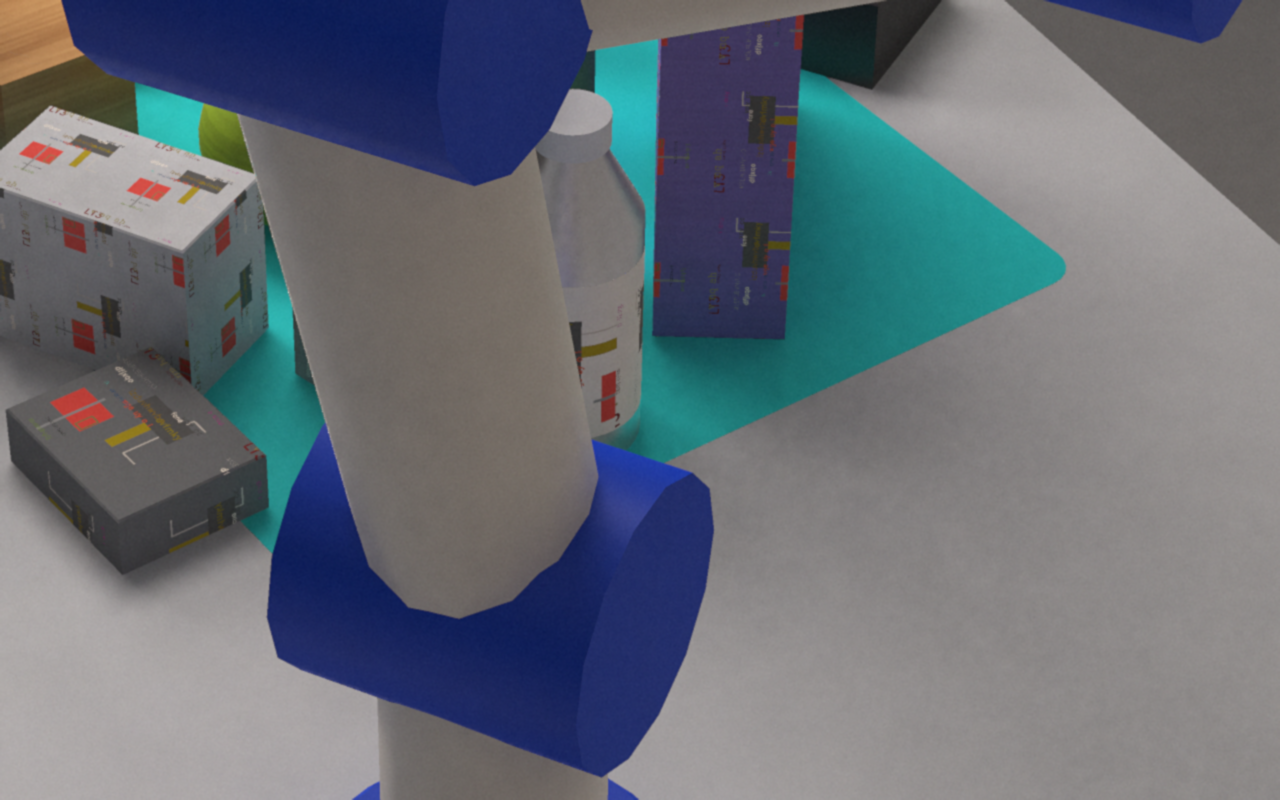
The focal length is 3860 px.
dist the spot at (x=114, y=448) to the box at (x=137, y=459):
0.01 m
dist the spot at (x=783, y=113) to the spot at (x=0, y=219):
0.31 m
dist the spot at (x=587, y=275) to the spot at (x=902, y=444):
0.16 m
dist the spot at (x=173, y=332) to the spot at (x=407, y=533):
0.41 m
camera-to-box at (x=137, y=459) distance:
1.48 m
